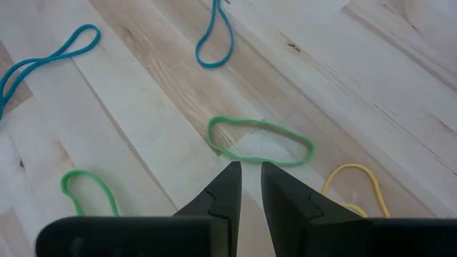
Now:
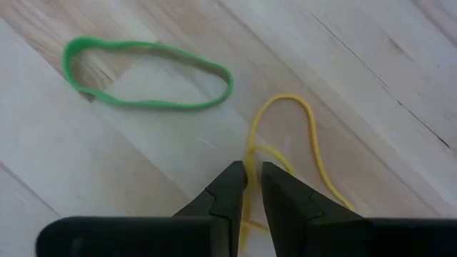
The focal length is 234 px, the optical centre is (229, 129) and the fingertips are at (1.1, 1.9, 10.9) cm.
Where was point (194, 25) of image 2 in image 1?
[287, 110]
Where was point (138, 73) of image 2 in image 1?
[249, 140]
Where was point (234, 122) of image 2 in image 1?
[314, 177]
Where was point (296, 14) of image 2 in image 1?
[359, 106]
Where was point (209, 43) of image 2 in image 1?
[296, 123]
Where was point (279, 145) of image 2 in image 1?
[348, 197]
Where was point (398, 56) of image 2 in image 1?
[449, 134]
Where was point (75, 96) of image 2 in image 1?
[209, 151]
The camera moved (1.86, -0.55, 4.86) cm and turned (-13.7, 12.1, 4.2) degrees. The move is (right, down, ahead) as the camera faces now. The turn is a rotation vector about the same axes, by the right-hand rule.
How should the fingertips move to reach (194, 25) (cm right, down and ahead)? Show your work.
Same point in image 1: (287, 110)
Lens distortion: small
Without the rotation = (287, 110) rotated by (13.7, -12.1, -4.2) degrees = (234, 50)
Disparity in x = 234 - 194 = 40 px
Pixels from centre = 234 - 229 = 5 px
Depth = (focal length * move right - pixels from centre * move ahead) / disparity = (234 * 1.86 - 5 * 4.86) / 40 = (435.24 - 24.3) / 40 = 410.94 / 40 = 10.3 cm
Right of the camera = (x - centre x) * depth / focal length = (194 - 229) * 10.3 / 234 = -1.5 cm
Down from the camera = (y - centre y) * depth / focal length = (25 - 129) * 10.3 / 234 = -4.6 cm
From the fingertips = (right, down, depth) - fingertips = (-1.5, -4.6, 10.3) - (1.1, 1.9, 10.9) = (-2.6, -6.5, -0.6) cm
Would closing now pinch that exact spot? no
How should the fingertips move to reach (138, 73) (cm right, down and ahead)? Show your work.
Same point in image 1: (249, 140)
Lens distortion: small
Without the rotation = (249, 140) rotated by (13.7, -12.1, -4.2) degrees = (198, 84)
Disparity in x = 198 - 138 = 60 px
Pixels from centre = 198 - 229 = -31 px
Depth = (focal length * move right - pixels from centre * move ahead) / disparity = (234 * 1.86 - (-31) * 4.86) / 60 = (435.24 - (-150.66)) / 60 = 585.9 / 60 = 9.8 cm
Right of the camera = (x - centre x) * depth / focal length = (138 - 229) * 9.8 / 234 = -3.8 cm
Down from the camera = (y - centre y) * depth / focal length = (73 - 129) * 9.8 / 234 = -2.3 cm
From the fingertips = (right, down, depth) - fingertips = (-3.8, -2.3, 9.8) - (1.1, 1.9, 10.9) = (-4.9, -4.2, -1.1) cm
Would closing now pinch that exact spot? no
